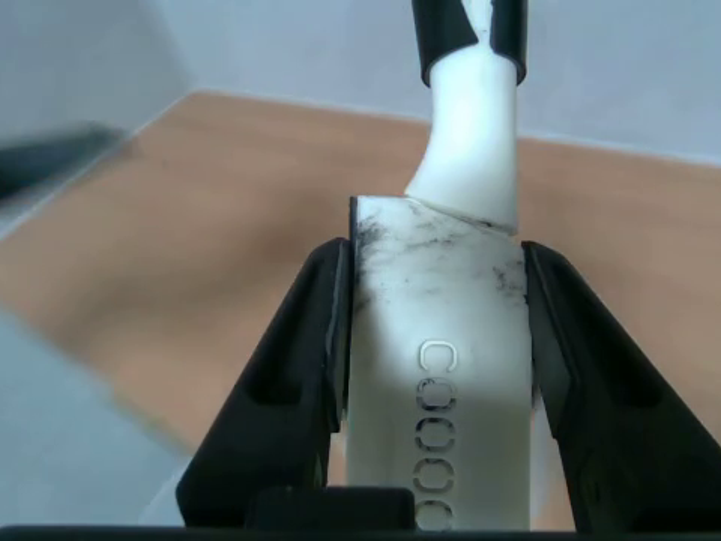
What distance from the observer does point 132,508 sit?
1260 millimetres

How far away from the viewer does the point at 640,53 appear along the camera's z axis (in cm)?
55.1

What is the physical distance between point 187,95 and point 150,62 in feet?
0.33

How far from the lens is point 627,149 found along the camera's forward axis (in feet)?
2.13

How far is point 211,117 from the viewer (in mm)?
1041

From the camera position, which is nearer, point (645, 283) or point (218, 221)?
point (645, 283)

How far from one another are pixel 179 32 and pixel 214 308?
642mm

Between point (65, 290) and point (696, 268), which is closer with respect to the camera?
point (696, 268)

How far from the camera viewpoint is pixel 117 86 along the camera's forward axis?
3.246ft

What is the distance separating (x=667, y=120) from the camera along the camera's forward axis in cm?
59.1

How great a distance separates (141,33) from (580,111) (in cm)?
84.7

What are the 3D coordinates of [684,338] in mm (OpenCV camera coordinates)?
(335, 71, 478)

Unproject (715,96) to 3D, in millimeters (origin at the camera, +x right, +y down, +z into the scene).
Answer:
(416, -204, 536)

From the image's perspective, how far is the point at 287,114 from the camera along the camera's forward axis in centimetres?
94.8

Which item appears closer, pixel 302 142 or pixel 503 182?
pixel 503 182

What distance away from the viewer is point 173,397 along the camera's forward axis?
2.057 feet

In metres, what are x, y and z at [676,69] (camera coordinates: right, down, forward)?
(0.370, -0.235, 0.539)

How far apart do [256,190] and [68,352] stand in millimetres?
376

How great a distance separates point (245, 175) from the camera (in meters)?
0.89

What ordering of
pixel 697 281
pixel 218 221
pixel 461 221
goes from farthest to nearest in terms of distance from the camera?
1. pixel 218 221
2. pixel 697 281
3. pixel 461 221

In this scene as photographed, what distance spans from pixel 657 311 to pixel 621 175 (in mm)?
228

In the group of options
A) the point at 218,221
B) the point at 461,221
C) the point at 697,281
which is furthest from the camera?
the point at 218,221

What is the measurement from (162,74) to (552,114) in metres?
0.80
